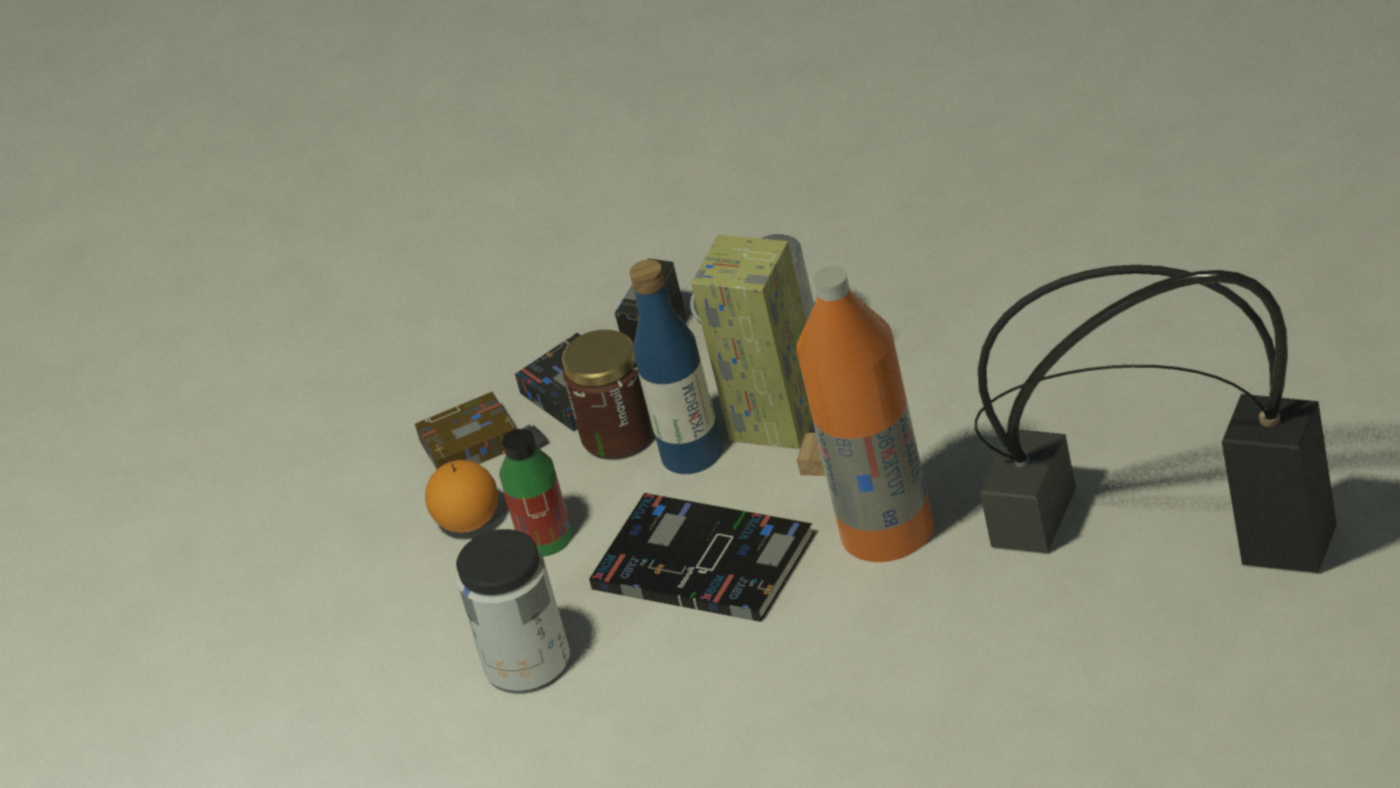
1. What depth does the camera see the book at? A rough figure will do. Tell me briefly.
4.9 m from the camera.
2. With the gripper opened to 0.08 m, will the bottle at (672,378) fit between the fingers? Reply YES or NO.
YES.
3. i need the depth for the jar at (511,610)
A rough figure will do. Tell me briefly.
That's 4.7 m.
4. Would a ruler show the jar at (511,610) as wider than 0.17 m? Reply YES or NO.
NO.
